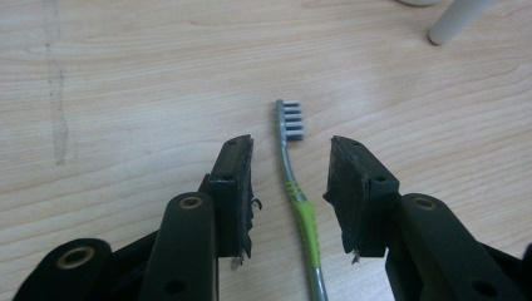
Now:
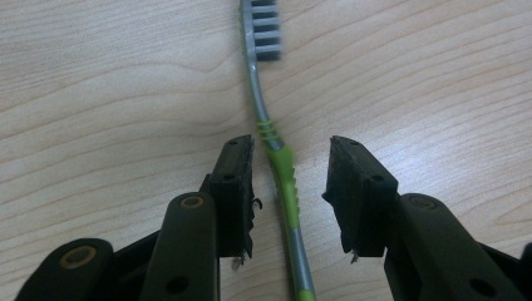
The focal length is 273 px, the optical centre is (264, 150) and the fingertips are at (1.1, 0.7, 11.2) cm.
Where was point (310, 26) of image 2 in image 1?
[321, 121]
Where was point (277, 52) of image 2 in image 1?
[301, 135]
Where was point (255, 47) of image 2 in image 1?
[286, 131]
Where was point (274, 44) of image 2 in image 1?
[298, 130]
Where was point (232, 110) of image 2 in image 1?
[266, 176]
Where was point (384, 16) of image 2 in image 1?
[372, 116]
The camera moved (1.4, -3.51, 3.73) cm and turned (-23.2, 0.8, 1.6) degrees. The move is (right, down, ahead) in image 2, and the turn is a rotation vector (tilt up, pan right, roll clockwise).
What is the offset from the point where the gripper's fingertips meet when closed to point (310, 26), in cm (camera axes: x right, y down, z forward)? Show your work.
Same point in image 1: (321, 121)
Lens distortion: small
Corrected for the turn = (321, 121) rotated by (23.2, -0.8, -1.6) degrees = (322, -5)
Shift in y = -5 − 26 = -31 px
Pixels from centre = -5 − 150 = -155 px
Depth = (focal length × move down − pixels from centre × move ahead) ÷ shift = (273 × (-3.51) − (-155) × 3.73) ÷ (-31) = (-958.23 − (-578.15)) ÷ (-31) = -380.08 ÷ (-31) = 12.3 cm
Right of the camera = (x − centre x) × depth ÷ focal length = (310 − 264) × 12.3 ÷ 273 = 2.1 cm
Down from the camera = (y − centre y) × depth ÷ focal length = (26 − 150) × 12.3 ÷ 273 = -5.6 cm
Offset = (right, down, depth) − fingertips = (2.1, -5.6, 12.3) − (1.1, 0.7, 11.2) = (1.0, -6.3, 1.1) cm
Would closing now pinch that exact spot? no
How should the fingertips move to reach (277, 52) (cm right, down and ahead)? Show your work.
Same point in image 1: (301, 135)
Lens distortion: small
Corrected for the turn = (301, 135) rotated by (23.2, -0.8, -1.6) degrees = (299, 14)
Shift in y = 14 − 52 = -38 px
Pixels from centre = 14 − 150 = -136 px
Depth = (focal length × move down − pixels from centre × move ahead) ÷ shift = (273 × (-3.51) − (-136) × 3.73) ÷ (-38) = (-958.23 − (-507.28)) ÷ (-38) = -450.95 ÷ (-38) = 11.9 cm
Right of the camera = (x − centre x) × depth ÷ focal length = (277 − 264) × 11.9 ÷ 273 = 0.6 cm
Down from the camera = (y − centre y) × depth ÷ focal length = (52 − 150) × 11.9 ÷ 273 = -4.3 cm
Offset = (right, down, depth) − fingertips = (0.6, -4.3, 11.9) − (1.1, 0.7, 11.2) = (-0.5, -5.0, 0.7) cm
Would closing now pinch that exact spot? no
